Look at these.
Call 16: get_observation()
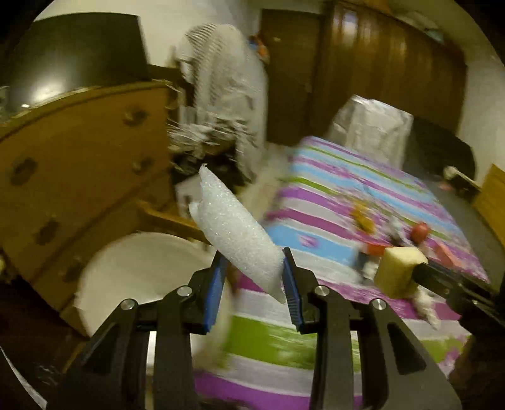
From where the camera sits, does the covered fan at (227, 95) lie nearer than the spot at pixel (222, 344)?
No
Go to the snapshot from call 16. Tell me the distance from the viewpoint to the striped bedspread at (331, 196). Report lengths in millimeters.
593 mm
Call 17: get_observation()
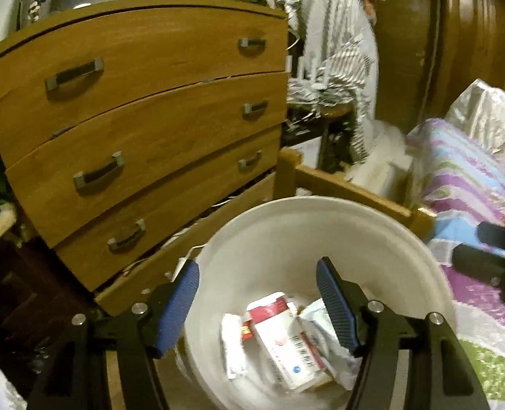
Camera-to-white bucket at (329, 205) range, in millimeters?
247 mm
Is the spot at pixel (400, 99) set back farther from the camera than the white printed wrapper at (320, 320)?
Yes
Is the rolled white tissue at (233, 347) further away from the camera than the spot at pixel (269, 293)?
No
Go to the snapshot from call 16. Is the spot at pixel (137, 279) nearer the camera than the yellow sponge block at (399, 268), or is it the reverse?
The yellow sponge block at (399, 268)
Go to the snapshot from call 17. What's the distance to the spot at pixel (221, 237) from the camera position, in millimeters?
207 mm
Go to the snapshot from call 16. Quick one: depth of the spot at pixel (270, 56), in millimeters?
2029 mm
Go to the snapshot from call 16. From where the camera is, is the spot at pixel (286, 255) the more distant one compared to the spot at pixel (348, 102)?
No
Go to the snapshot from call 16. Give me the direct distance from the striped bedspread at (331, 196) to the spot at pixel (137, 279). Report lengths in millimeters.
591 mm
